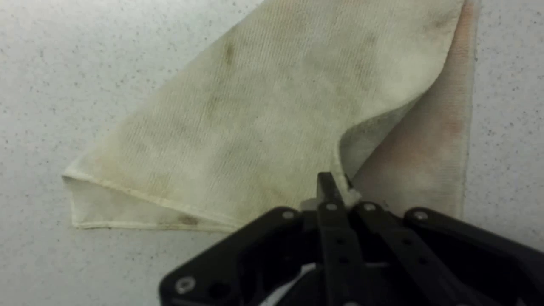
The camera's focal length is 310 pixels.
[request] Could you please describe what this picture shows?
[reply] A black gripper is at the edge of a pale, stained cloth that lies on a light speckled surface.
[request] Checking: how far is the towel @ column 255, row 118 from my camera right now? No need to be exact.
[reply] About 207 millimeters
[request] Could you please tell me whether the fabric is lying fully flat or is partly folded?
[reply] Partly folded
